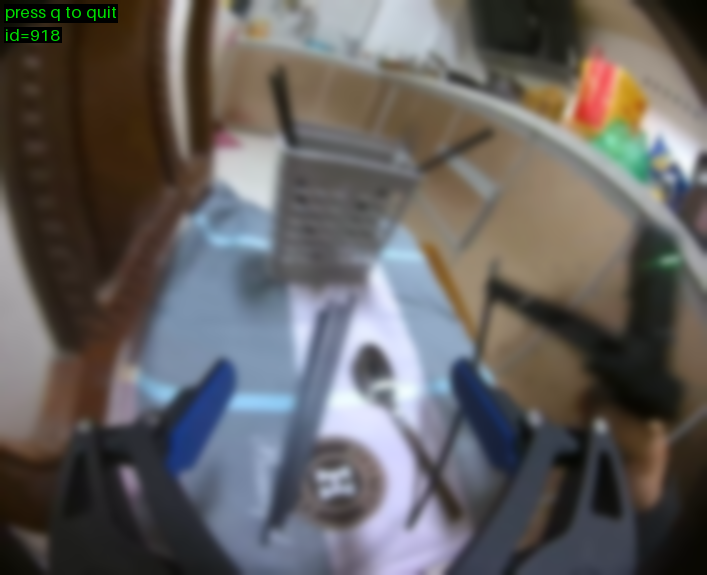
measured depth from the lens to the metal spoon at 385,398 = 23.8 centimeters
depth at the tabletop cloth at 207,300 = 25.8 centimeters
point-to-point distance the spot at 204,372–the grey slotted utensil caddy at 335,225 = 18.9 centimeters
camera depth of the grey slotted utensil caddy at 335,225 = 27.1 centimeters
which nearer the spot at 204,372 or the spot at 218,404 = The spot at 218,404
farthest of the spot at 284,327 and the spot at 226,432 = The spot at 284,327
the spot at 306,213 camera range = 25.3 centimeters
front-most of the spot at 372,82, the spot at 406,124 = The spot at 406,124
